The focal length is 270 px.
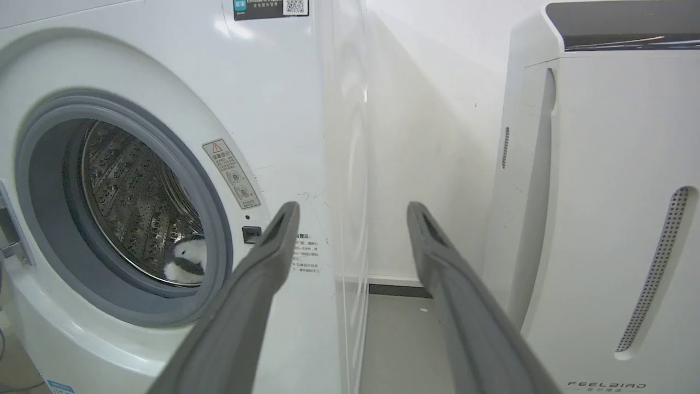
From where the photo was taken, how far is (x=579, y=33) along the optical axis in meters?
0.33

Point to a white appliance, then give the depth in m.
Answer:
(601,218), 0.375 m

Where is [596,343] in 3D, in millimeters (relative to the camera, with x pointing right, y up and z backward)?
(431, -260, -446)

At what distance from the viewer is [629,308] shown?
41.0 centimetres

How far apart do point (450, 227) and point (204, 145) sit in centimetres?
70.1

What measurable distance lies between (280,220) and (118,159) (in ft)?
2.38

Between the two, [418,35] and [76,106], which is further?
[418,35]

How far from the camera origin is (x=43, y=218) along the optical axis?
38.6 centimetres

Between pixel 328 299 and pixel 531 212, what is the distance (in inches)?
14.11

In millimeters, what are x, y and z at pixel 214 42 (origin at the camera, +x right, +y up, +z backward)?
(-119, 134, -237)

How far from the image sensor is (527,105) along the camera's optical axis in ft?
1.40

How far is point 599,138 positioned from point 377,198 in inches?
21.06

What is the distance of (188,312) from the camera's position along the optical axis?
14.59 inches

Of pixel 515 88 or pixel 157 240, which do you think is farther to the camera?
pixel 157 240

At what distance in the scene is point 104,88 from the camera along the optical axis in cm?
28.8

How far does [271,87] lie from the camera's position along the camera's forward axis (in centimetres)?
24.1

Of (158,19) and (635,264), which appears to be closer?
(158,19)

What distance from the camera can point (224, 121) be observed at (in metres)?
0.26
